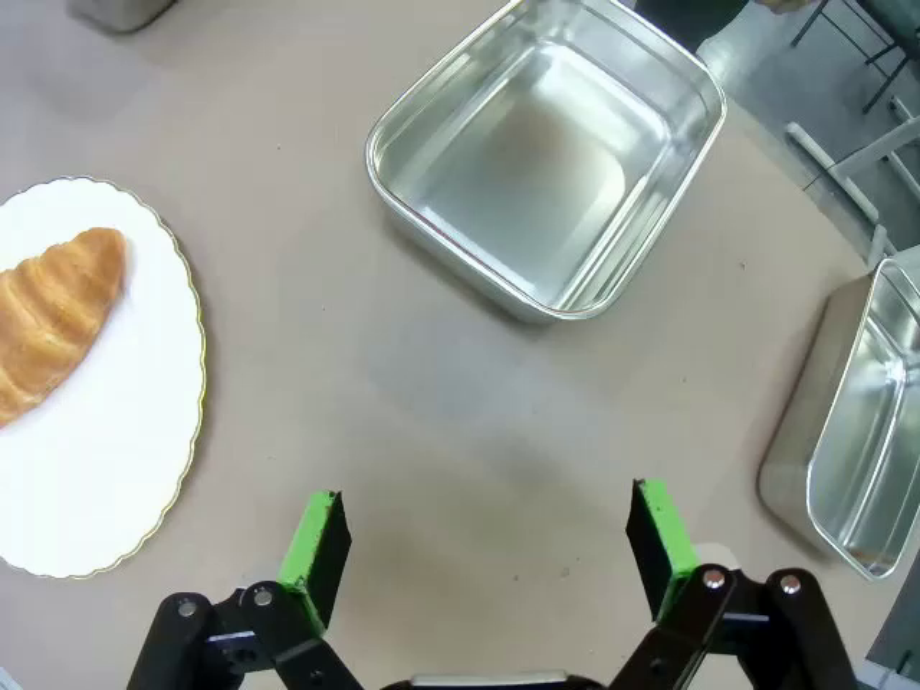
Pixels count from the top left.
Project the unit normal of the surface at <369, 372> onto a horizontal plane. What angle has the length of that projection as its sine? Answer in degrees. about 0°
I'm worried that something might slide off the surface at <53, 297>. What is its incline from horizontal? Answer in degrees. about 19°
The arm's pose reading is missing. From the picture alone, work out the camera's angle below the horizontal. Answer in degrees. about 79°
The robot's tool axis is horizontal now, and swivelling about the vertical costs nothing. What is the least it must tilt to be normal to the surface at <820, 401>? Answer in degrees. about 7°
